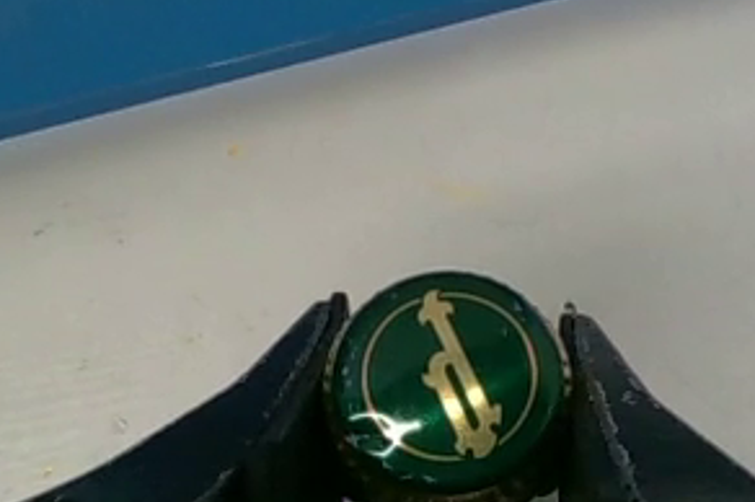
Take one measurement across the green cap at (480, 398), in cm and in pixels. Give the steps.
True size ≈ 2.5 cm
Edge pixels: (329, 398), (564, 398)
Size in pixels = 564 − 329 = 235 px
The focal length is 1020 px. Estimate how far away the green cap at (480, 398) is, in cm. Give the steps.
Distance from the camera = focal length × true size / size in pixels = 1020 × 2.5 / 235 = 10.9 cm
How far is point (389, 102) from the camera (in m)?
0.34
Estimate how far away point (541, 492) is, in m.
0.08
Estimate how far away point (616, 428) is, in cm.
10.1
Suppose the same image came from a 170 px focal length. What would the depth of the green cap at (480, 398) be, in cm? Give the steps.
Distance from the camera = focal length × true size / size in pixels = 170 × 2.5 / 235 = 1.8 cm
